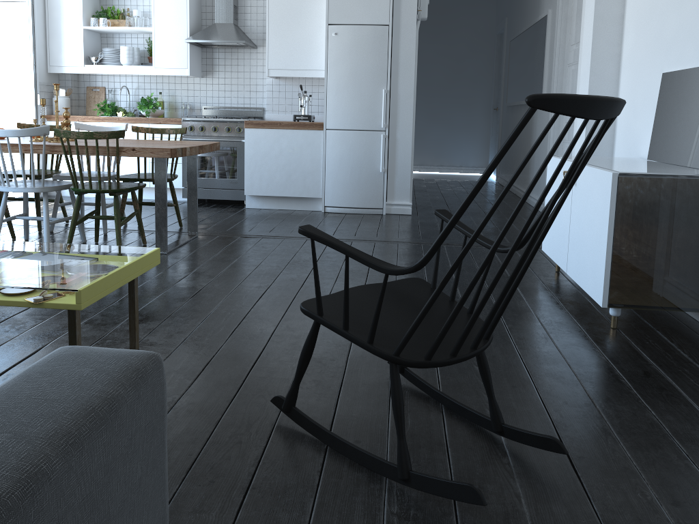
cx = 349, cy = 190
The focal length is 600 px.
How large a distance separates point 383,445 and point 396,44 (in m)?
4.55

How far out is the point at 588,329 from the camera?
2.76 m

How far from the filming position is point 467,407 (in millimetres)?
1902

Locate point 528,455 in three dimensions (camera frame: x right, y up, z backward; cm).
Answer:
(51, -76, -171)

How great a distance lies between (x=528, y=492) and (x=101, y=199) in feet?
12.9

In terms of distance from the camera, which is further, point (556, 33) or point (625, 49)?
point (556, 33)

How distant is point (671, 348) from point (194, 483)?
6.70ft

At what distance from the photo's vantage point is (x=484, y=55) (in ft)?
33.9

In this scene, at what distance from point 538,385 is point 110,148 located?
2918 millimetres

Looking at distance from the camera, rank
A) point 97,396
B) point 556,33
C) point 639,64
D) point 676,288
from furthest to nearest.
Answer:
point 676,288 → point 556,33 → point 639,64 → point 97,396

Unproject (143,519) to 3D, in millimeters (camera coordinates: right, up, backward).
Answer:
(-376, -602, -1099)

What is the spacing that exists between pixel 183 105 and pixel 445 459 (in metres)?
5.72

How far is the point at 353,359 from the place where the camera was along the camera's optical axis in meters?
2.36

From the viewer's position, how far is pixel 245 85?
6696 mm

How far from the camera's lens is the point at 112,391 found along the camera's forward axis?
1.00 metres

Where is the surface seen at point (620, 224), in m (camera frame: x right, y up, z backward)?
(3.14, -0.40, -6.97)

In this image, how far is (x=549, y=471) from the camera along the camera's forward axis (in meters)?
1.64

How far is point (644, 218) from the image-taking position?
716cm

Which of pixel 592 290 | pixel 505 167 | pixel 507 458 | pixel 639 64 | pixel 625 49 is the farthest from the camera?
pixel 505 167

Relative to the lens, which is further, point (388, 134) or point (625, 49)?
point (388, 134)

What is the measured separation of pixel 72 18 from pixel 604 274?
5943mm

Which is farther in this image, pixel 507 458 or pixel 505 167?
pixel 505 167

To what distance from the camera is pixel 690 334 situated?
2.73 meters
